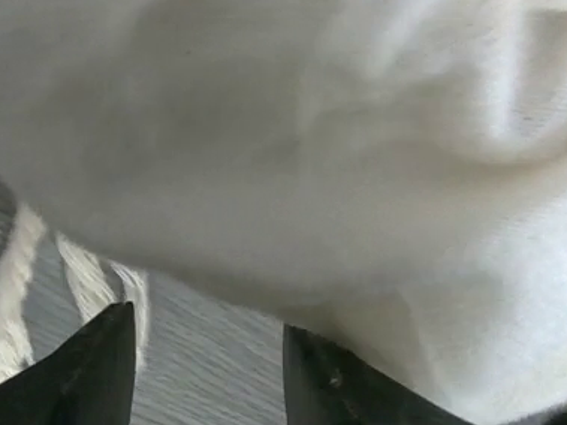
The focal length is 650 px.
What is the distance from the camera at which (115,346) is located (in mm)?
130

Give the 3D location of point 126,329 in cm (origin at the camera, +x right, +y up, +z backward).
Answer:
(-3.7, -2.7, -14.6)

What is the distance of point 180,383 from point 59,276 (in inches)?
2.54

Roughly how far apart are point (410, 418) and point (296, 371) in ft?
0.161

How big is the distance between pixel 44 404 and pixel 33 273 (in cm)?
8.7

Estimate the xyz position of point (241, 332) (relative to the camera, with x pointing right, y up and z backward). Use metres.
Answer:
(-0.015, -0.041, -0.219)

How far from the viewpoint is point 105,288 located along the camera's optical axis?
0.588 feet

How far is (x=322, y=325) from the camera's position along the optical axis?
0.408 ft

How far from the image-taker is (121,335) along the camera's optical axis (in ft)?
0.457

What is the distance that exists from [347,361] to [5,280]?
0.320ft

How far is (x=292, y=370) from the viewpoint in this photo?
13.9 centimetres

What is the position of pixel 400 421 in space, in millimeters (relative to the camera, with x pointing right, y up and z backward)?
(15, -27, -83)

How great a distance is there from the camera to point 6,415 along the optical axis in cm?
7.9

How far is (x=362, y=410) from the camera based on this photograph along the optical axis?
0.087 metres

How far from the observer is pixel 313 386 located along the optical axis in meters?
0.111

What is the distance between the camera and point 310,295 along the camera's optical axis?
11.9cm
